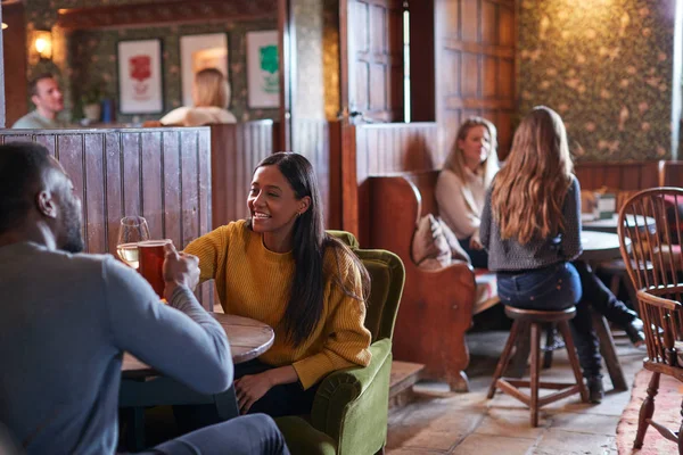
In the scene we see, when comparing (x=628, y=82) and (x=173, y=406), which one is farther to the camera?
(x=628, y=82)

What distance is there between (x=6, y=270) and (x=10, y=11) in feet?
25.9

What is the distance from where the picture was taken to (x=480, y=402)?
4.48 m

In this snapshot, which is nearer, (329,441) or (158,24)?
(329,441)

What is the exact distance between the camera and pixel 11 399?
61.2 inches

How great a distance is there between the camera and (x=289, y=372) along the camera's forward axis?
2543 mm

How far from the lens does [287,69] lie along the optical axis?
504cm

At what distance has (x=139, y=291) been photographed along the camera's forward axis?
1.60 meters

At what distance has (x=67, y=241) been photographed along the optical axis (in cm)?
169

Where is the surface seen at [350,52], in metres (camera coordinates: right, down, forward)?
(0.05, -0.99, 5.16)

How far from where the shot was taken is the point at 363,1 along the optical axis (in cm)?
538

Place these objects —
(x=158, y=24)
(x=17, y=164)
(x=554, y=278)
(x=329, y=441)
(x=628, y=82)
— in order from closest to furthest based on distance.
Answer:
(x=17, y=164)
(x=329, y=441)
(x=554, y=278)
(x=628, y=82)
(x=158, y=24)

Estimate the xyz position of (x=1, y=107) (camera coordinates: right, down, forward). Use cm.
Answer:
(-110, -39, 295)

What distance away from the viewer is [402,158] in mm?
5488

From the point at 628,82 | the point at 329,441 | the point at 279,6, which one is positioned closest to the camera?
the point at 329,441

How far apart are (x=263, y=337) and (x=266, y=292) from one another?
1.26 feet

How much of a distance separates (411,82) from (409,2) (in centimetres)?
52

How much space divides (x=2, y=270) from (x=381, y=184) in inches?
142

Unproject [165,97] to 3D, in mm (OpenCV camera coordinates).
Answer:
(-1693, -1255, 8734)

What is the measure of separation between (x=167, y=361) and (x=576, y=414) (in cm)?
302

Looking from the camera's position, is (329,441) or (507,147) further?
(507,147)

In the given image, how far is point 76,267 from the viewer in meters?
1.58

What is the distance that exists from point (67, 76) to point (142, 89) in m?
0.84
